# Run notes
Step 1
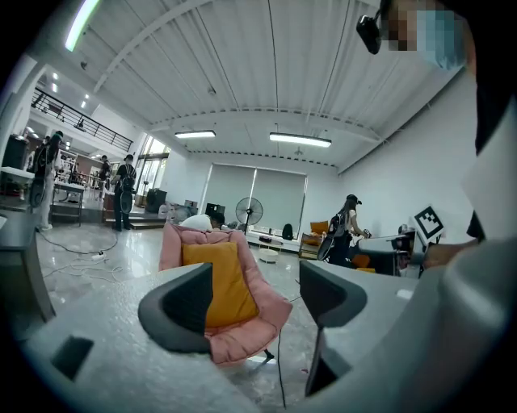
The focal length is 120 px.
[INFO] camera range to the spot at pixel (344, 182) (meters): 3.32
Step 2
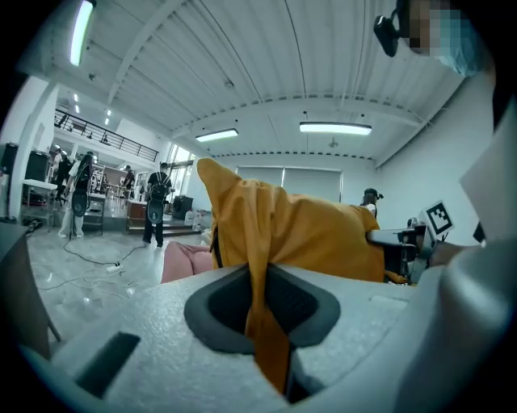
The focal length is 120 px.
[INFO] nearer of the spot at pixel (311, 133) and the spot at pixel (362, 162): spot at pixel (311, 133)
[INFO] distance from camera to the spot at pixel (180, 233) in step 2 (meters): 3.17
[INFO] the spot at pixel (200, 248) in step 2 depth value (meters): 0.55
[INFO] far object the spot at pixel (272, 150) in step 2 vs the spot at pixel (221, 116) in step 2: spot at pixel (272, 150) in step 2
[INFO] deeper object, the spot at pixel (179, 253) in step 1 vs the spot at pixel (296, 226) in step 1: spot at pixel (296, 226) in step 1
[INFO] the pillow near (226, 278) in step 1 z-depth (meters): 0.63
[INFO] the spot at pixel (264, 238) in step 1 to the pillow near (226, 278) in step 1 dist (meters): 2.06
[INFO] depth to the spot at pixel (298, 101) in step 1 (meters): 1.62
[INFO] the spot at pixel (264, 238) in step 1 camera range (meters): 2.63
